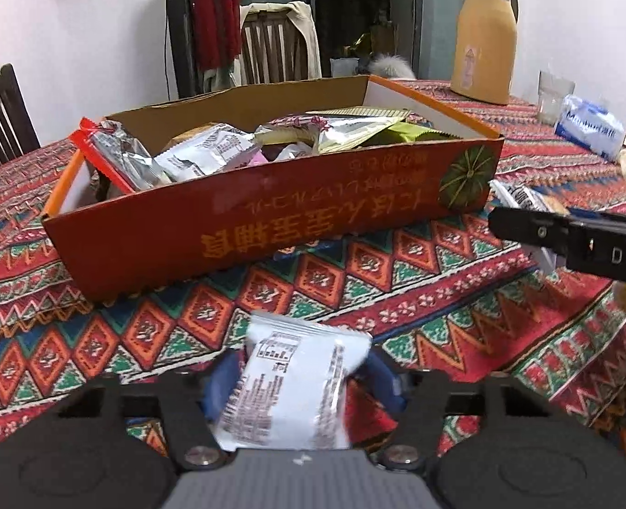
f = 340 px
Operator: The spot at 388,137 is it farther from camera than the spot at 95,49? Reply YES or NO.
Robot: NO
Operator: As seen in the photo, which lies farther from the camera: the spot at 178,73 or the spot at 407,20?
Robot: the spot at 407,20
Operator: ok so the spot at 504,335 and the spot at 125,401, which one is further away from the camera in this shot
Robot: the spot at 504,335
